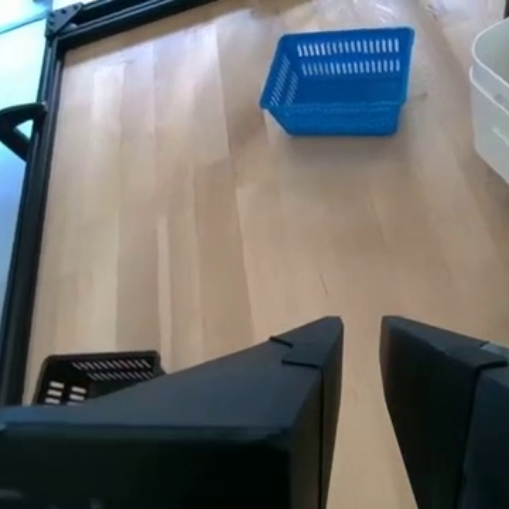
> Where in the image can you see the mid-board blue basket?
(x=340, y=82)
